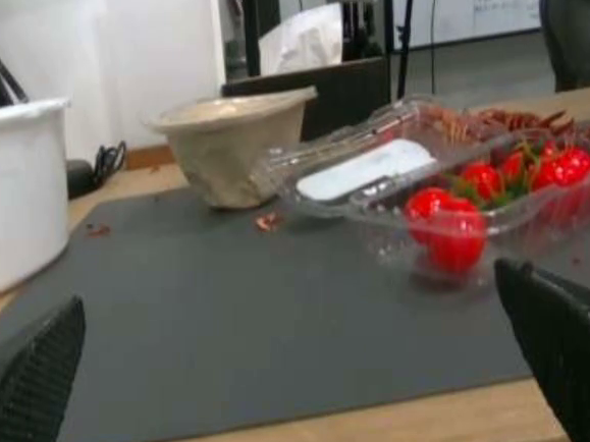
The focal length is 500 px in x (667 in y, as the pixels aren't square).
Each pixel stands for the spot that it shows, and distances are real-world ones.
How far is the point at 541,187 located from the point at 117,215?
38.1 cm

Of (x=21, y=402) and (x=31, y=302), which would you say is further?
(x=31, y=302)

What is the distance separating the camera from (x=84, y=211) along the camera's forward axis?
53.7 cm

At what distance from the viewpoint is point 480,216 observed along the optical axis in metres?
0.267

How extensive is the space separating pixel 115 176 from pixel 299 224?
1.263 ft

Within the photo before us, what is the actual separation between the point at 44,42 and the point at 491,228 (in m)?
0.697

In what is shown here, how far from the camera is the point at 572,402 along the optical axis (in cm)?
10.0

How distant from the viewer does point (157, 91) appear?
760 mm

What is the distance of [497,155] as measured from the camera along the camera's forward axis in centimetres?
39.5

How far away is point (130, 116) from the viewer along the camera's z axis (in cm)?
76.2

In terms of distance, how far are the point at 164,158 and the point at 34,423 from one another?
2.347 feet

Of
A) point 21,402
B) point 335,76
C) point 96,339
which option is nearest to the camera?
point 21,402

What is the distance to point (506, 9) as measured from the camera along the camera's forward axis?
260.0cm

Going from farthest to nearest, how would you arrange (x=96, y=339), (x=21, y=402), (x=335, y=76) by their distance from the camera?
1. (x=335, y=76)
2. (x=96, y=339)
3. (x=21, y=402)

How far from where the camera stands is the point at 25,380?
0.084 metres

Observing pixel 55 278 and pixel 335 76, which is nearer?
pixel 55 278

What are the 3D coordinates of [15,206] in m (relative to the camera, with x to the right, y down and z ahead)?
(-0.197, -0.008, 0.330)

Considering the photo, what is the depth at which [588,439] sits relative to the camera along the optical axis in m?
0.096

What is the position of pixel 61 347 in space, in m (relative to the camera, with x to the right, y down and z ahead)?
(-0.050, 0.020, 0.100)

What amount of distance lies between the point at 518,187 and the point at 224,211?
242mm

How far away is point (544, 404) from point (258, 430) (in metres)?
0.112

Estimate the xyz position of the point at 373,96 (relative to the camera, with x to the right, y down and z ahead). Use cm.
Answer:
(10.9, -13.2, 72.4)

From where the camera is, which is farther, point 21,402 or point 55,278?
point 55,278
